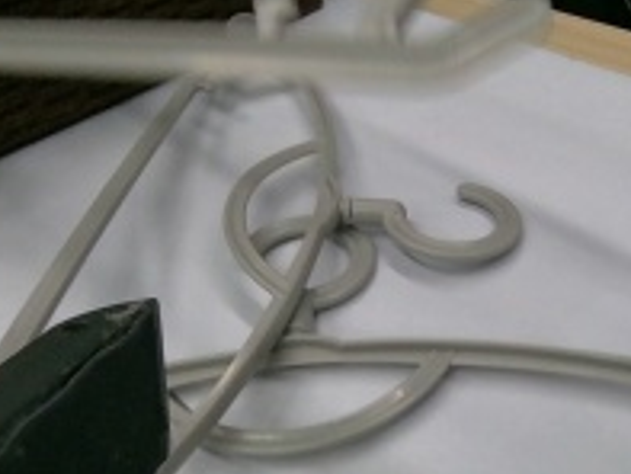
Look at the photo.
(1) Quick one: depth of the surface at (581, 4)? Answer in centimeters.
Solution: around 140.7 cm
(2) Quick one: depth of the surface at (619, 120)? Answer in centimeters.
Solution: around 37.6 cm
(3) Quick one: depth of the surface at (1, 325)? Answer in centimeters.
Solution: around 33.4 cm
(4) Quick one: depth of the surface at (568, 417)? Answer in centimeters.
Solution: around 23.7 cm
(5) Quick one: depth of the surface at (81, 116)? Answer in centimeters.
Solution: around 46.7 cm
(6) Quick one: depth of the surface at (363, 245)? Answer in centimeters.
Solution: around 32.5 cm
